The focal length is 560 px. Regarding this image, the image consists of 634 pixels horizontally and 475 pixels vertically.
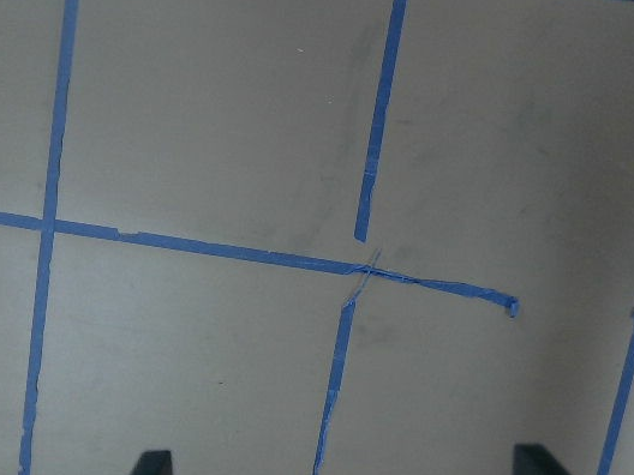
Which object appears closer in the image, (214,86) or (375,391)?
(214,86)

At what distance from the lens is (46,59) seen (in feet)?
1.374

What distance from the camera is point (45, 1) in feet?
1.360

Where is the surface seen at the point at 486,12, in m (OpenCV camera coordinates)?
(0.127, -0.168, 0.428)

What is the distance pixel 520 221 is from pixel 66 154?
1.173 feet

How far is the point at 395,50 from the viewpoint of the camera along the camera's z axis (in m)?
0.428

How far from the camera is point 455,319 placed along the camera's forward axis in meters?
0.451

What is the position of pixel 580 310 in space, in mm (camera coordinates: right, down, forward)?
(212, 59, 454)

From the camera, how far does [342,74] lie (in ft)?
1.406

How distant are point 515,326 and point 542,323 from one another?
0.021 m

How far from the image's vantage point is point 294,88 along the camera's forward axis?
428mm

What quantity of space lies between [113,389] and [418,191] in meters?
0.293

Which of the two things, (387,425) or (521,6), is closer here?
(521,6)

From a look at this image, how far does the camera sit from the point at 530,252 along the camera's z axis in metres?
0.448

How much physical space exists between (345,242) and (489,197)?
118mm

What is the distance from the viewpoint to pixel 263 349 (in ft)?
1.470

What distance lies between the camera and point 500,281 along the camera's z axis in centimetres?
45.0

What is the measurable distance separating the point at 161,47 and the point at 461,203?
0.849 ft

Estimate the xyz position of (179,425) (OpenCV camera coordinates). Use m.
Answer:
(-0.114, 0.156, 0.452)

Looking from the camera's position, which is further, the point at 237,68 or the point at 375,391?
the point at 375,391

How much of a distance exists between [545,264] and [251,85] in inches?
10.63
